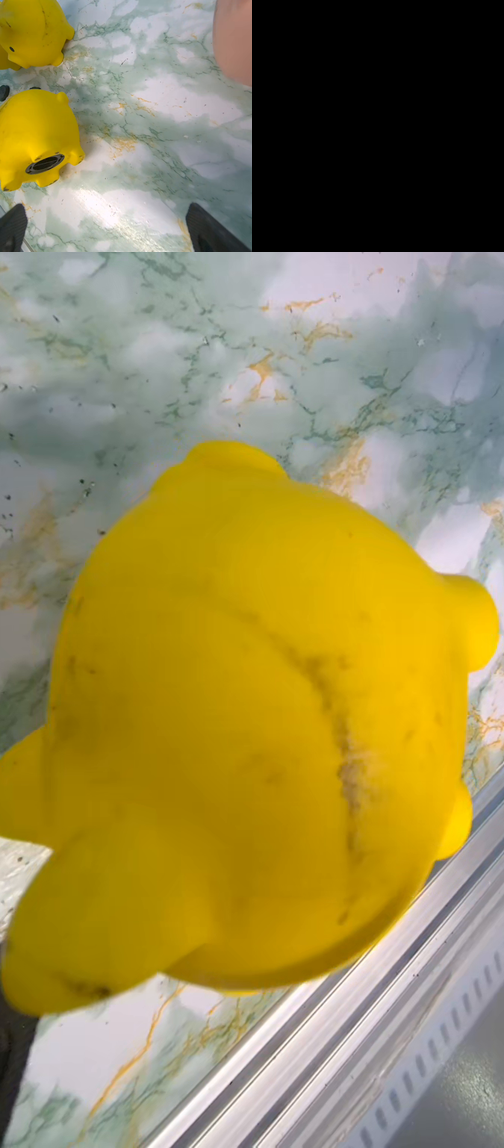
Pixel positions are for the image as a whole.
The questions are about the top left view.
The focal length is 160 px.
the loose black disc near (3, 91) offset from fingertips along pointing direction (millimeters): 267
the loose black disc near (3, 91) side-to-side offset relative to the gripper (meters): left by 0.209
